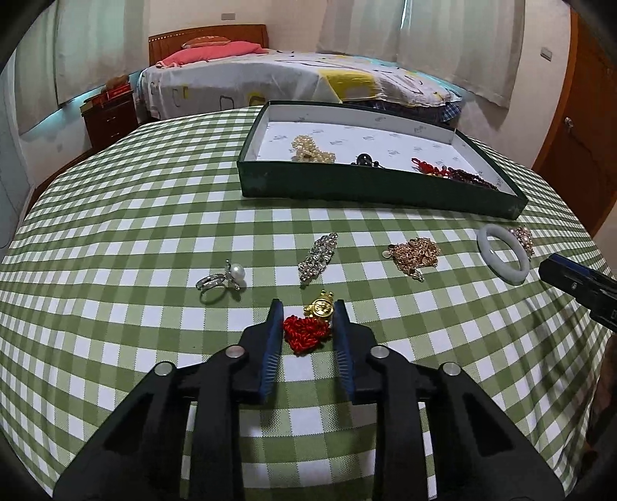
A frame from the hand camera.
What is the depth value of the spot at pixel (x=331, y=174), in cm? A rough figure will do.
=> The spot at pixel (x=331, y=174) sits about 18 cm away.
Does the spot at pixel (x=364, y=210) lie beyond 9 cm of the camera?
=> Yes
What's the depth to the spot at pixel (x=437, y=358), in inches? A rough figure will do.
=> The depth is 4 in.
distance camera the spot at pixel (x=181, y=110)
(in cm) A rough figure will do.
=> I'd say 95 cm.
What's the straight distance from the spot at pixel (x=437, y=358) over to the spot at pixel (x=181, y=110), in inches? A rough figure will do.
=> About 54 in apart.
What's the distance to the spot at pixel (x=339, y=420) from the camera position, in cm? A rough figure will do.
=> I'd say 9 cm.
